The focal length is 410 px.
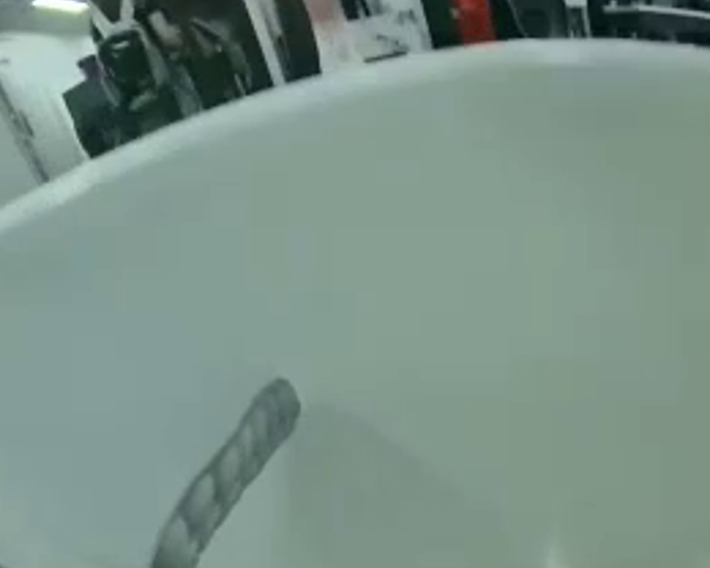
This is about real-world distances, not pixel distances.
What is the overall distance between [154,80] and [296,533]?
7.407 ft

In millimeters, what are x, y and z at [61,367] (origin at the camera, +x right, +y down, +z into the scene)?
(-302, 76, 354)

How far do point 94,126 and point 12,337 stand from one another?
3143 mm

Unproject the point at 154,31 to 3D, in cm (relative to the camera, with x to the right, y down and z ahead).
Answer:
(-90.8, -141.6, 200.5)

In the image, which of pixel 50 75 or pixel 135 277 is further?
pixel 50 75

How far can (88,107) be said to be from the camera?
8.974 ft

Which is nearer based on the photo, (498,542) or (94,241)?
(94,241)

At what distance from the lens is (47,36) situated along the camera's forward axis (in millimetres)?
4380

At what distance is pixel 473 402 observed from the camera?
1.321ft

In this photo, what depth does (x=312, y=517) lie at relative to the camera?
45.0 centimetres

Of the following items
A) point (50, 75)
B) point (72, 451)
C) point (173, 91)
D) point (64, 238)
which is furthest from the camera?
point (50, 75)

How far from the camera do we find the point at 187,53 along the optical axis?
2.32 meters

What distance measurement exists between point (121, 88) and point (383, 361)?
228.3cm

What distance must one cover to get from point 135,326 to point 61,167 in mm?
5290

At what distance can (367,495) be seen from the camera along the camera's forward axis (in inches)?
17.29

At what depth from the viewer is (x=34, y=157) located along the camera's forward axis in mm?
3777

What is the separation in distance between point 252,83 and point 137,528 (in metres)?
3.32

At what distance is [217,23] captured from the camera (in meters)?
2.84

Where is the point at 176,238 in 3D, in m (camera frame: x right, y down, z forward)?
(-0.141, -0.043, 0.327)

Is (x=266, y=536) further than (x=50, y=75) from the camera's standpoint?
No

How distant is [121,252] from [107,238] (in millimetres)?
17

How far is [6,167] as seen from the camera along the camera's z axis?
3.35 meters

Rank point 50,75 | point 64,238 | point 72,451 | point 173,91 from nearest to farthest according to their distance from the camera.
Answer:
1. point 64,238
2. point 72,451
3. point 173,91
4. point 50,75
